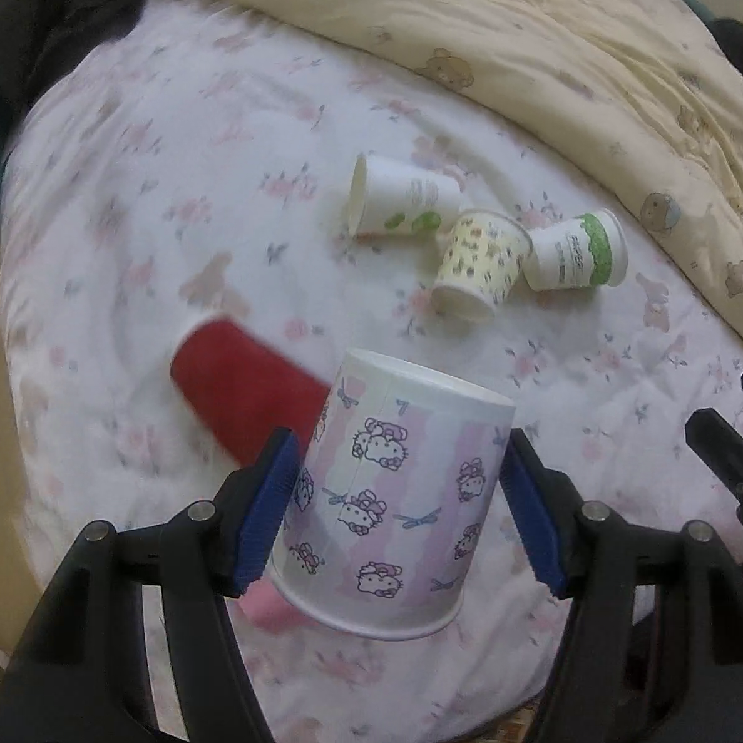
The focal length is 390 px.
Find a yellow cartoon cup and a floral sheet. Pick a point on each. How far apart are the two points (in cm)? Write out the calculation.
Yellow cartoon cup: pixel (486, 252), depth ≈ 27.0 cm
Floral sheet: pixel (176, 184), depth ≈ 29.7 cm
Difference in the image plane ≈ 28.1 cm
Depth difference = 29.7 − 27.0 = 2.7 cm
Straight-line distance = √(difference in the image plane² + depth difference²) = √(28.1² + 2.7²) = 28.2 cm
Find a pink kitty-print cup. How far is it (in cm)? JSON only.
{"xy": [395, 484], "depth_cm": 8.4}
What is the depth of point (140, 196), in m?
0.284
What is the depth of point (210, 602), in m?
0.047
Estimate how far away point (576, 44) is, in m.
0.383
